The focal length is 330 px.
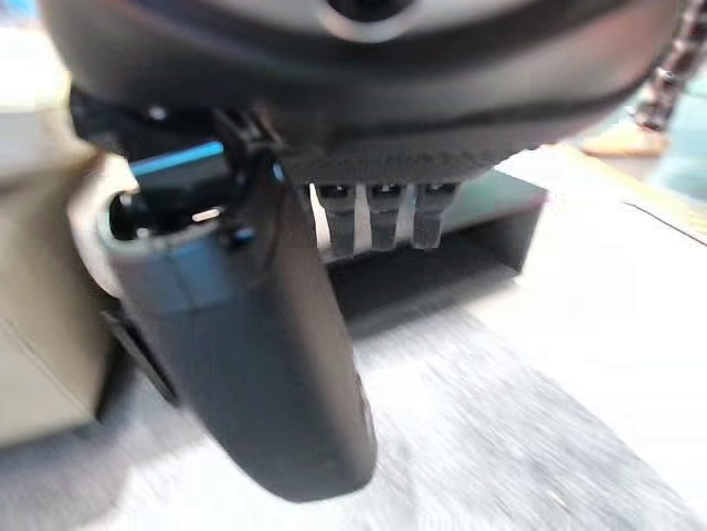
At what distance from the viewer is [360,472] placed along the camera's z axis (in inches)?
3.79

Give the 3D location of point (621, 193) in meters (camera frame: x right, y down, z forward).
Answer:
(0.733, -0.229, 0.909)

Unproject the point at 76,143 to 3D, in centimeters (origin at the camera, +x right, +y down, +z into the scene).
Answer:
(-31.1, -15.0, 37.2)

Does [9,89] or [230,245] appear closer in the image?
[230,245]

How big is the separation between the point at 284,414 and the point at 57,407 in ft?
1.66

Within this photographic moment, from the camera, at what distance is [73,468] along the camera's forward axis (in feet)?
1.46

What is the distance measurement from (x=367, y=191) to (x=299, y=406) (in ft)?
0.25

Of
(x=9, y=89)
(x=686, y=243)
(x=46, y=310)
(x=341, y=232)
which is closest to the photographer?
(x=341, y=232)

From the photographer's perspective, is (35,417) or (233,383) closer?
(233,383)

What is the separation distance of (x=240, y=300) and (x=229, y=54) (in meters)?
0.04

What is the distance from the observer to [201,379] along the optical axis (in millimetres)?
67

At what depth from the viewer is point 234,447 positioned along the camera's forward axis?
0.08 metres

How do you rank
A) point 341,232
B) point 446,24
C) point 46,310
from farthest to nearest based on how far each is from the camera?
point 46,310
point 341,232
point 446,24

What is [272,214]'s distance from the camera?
0.204 feet

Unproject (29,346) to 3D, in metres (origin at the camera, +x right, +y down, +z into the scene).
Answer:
(-0.355, 0.077, 0.361)

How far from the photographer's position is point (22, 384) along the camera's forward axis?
0.38 meters

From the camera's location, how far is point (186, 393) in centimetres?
7.0

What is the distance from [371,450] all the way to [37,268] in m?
0.47

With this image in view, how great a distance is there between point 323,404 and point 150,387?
576mm

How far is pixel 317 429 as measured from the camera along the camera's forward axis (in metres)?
0.08

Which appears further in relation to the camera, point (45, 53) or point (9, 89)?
point (45, 53)

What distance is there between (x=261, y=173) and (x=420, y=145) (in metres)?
0.03

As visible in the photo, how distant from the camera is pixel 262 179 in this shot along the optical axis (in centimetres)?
6.1
